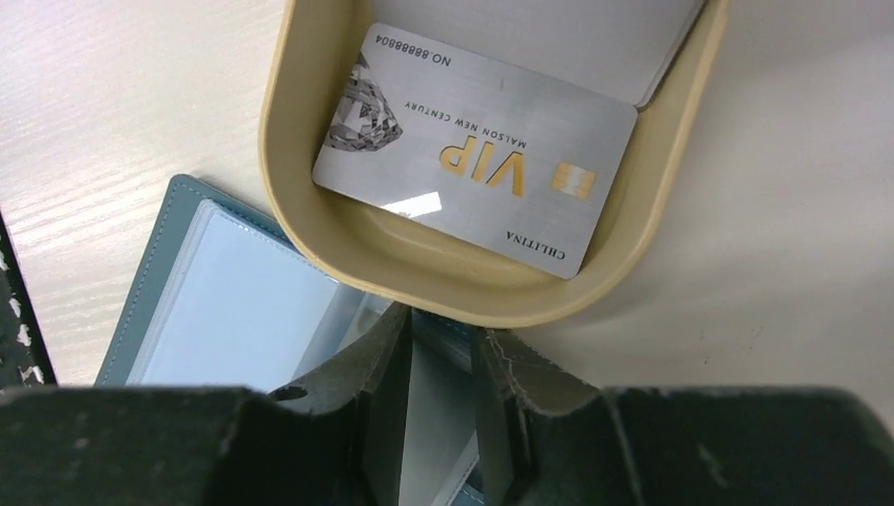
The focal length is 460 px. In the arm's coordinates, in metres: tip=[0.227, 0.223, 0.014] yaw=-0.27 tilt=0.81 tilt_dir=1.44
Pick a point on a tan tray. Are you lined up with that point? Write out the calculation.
Tan tray: at (395, 258)
Going straight down, the gripper lands at: (440, 305)
Gap right in the picture ≈ -0.013 m
Gap up in the picture ≈ 0.016 m
Picture right, in the arm's axes = (cos(yaw), sin(yaw)) = (cos(-0.27), sin(-0.27)) = (0.964, -0.267)
Picture up, in the arm's axes = (-sin(yaw), cos(yaw)) = (0.267, 0.964)
Move = gap right × picture right + gap up × picture up = -0.013 × (0.964, -0.267) + 0.016 × (0.267, 0.964) = (-0.008, 0.019) m
Target = tip + move = (0.227, 0.223) + (-0.008, 0.019) = (0.219, 0.242) m
Distance to move = √((-0.008)² + 0.019²) = 0.021 m
Lined up (within 0.02 m)? 0.021 ≥ 0.02, so no
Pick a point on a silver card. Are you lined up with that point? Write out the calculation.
Silver card: at (473, 144)
Going straight down, the gripper lands at: (440, 305)
Gap right in the picture ≈ 0.011 m
Gap up in the picture ≈ 0.051 m
Picture right, in the arm's axes = (cos(yaw), sin(yaw)) = (cos(-0.27), sin(-0.27)) = (0.964, -0.267)
Picture up, in the arm's axes = (-sin(yaw), cos(yaw)) = (0.267, 0.964)
Move = gap right × picture right + gap up × picture up = 0.011 × (0.964, -0.267) + 0.051 × (0.267, 0.964) = (0.024, 0.046) m
Target = tip + move = (0.227, 0.223) + (0.024, 0.046) = (0.251, 0.269) m
Distance to move = √(0.024² + 0.046²) = 0.052 m
Lined up (within 0.02 m)? 0.052 ≥ 0.02, so no
